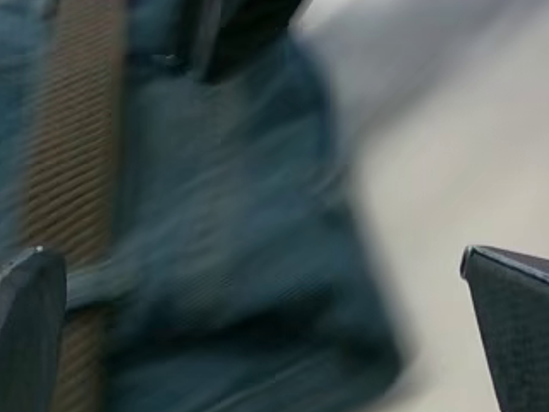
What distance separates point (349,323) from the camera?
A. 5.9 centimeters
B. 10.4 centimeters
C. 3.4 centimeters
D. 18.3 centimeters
D.
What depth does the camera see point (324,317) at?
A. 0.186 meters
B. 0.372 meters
A.
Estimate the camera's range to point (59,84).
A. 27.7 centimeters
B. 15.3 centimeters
A.
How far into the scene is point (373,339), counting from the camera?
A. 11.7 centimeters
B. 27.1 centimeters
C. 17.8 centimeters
C.
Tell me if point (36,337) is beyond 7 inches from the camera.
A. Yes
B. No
B.
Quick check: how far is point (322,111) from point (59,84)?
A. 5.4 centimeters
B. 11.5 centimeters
B.
